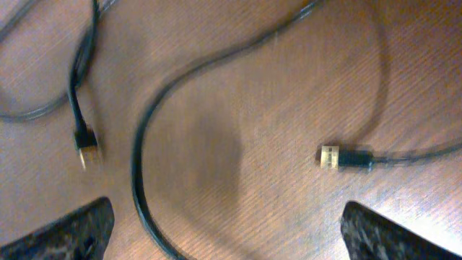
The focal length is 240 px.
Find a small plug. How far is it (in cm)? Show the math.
Location: (85, 137)
Opposite edges: (81, 130), (92, 163)
Span in pixels = sqrt((92 - 81)^2 + (163 - 130)^2) = 35 px
Physical span ≈ 2.9 cm
Distance from the camera = focal length * physical span / span in pixels = 240 * 2.9 / 35 = 19.9 cm
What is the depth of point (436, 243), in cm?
15.1
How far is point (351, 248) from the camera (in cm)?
8.8
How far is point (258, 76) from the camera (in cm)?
18.7
